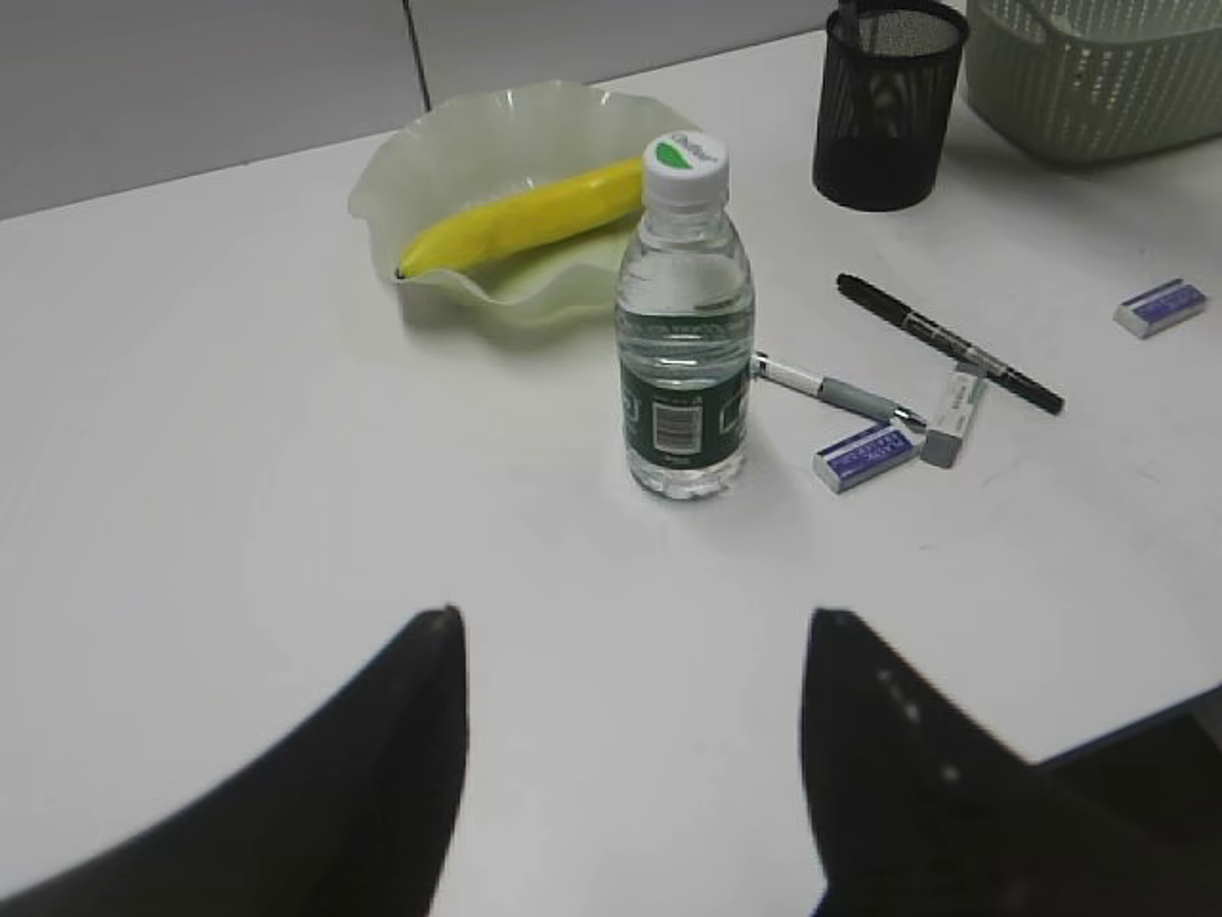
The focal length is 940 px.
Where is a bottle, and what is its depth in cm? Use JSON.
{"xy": [684, 297], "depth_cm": 36.2}
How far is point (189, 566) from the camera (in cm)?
43.8
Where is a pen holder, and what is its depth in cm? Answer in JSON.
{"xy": [888, 67], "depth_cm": 52.6}
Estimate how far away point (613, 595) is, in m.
0.41
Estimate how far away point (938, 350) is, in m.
0.51
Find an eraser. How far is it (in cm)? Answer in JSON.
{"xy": [854, 459], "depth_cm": 44.5}
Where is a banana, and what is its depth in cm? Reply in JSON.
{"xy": [545, 214], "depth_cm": 55.5}
